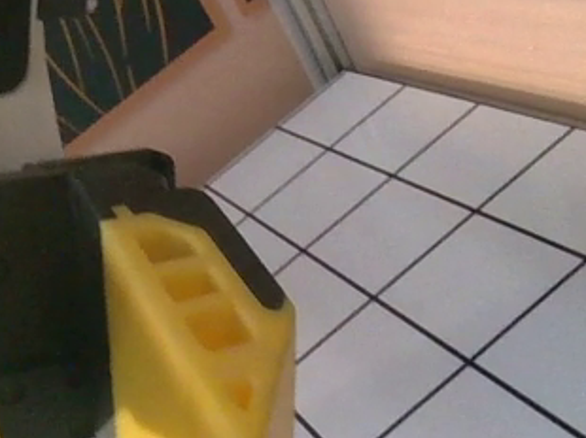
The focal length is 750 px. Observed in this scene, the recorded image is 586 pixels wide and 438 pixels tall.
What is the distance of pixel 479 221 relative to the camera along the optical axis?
0.571m

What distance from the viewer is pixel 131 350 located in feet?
0.457

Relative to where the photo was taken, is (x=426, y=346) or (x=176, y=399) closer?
(x=176, y=399)

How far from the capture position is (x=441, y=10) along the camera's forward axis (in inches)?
27.03

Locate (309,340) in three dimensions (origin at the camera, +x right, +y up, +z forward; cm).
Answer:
(1.1, -9.0, 55.4)

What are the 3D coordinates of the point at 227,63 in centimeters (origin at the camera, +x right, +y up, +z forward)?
(-7.4, 17.0, 83.9)

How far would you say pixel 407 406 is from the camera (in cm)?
47.1

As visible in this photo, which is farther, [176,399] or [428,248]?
[428,248]

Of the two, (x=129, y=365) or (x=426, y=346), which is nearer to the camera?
(x=129, y=365)

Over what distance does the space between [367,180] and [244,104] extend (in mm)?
242

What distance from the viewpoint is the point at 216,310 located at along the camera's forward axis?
0.430ft

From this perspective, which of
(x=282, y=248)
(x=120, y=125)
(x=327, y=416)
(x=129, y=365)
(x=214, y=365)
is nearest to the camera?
(x=214, y=365)

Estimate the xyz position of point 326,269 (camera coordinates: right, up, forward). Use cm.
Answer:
(2.5, -4.1, 60.8)

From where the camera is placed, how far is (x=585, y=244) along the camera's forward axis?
0.512 meters

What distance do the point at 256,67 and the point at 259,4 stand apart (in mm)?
65

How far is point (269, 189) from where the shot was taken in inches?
29.08

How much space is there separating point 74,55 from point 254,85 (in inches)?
8.20

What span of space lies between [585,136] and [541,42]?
0.266 feet

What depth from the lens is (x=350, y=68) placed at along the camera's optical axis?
0.881m

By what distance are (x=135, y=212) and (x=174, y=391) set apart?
0.041 m

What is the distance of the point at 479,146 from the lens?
63.9 cm

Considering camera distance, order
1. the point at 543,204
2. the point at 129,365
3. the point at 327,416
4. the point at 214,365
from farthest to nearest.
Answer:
1. the point at 543,204
2. the point at 327,416
3. the point at 129,365
4. the point at 214,365

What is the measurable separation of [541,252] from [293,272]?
192mm
